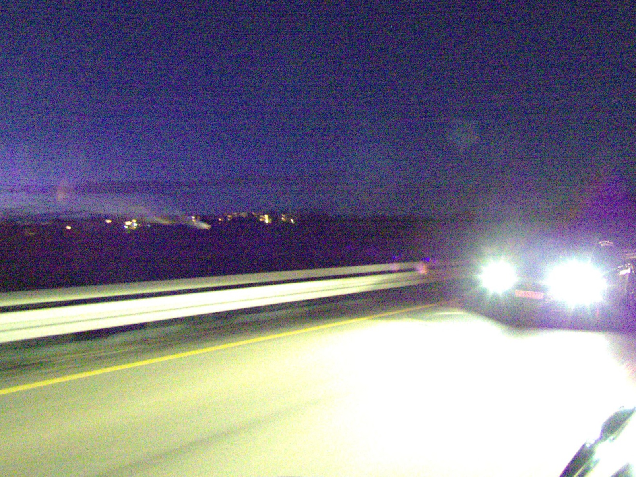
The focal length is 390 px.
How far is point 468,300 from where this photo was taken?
31.0 feet

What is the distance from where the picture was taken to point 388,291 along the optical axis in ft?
31.5

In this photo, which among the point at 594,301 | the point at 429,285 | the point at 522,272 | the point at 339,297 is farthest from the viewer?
the point at 429,285

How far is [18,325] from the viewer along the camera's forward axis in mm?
76032

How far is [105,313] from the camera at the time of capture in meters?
63.7

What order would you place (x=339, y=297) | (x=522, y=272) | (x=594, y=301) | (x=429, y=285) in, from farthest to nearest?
(x=429, y=285) > (x=339, y=297) > (x=522, y=272) > (x=594, y=301)

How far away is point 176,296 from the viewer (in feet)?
22.7

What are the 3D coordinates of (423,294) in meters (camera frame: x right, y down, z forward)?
(2.74, 1.41, 10.60)

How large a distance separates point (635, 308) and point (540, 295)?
9.96 feet

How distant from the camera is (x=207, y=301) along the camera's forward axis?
49.5 meters

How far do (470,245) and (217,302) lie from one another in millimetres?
42352

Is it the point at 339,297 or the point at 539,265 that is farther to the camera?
the point at 339,297

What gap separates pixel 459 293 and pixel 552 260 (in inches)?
104

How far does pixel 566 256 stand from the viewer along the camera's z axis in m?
9.10

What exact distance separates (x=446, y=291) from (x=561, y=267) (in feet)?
11.4

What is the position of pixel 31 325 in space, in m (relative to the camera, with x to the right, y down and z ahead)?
(-47.63, 13.95, 62.66)

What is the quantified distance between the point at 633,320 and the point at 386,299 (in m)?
4.53

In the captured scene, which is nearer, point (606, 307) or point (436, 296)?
point (606, 307)

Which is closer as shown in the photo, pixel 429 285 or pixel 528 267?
pixel 528 267

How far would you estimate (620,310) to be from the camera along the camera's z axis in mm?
8501

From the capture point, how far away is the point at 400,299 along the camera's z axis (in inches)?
376

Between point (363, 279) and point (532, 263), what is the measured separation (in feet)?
10.8

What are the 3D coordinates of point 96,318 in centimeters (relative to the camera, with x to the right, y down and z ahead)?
(-3599, 1246, 6188)
